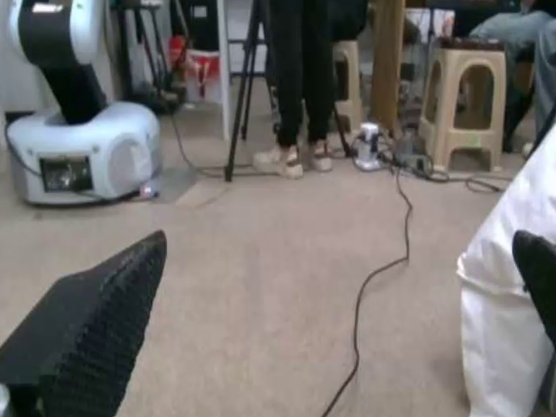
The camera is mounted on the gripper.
1. Tell me the distance from the viewpoint to pixel [460, 230]. Answer in inches.
Depth: 53.2 inches.
2. Pixel [15, 302] and pixel [60, 83]: which is further from the camera?
I'd go with pixel [60, 83].
3. what's the real distance pixel [259, 6] to pixel [460, 230]
Answer in inches.
43.2 inches or so.
4. Tell me whether pixel [143, 410] is closer to the camera than pixel [259, 6]. Answer yes or no.
Yes
5. Give the depth of pixel [446, 262] relative to the camera. Answer in inches.
It's about 46.1 inches away.
6. What's the depth of pixel [477, 353] in this frame? Answer in inches.
27.1 inches from the camera.
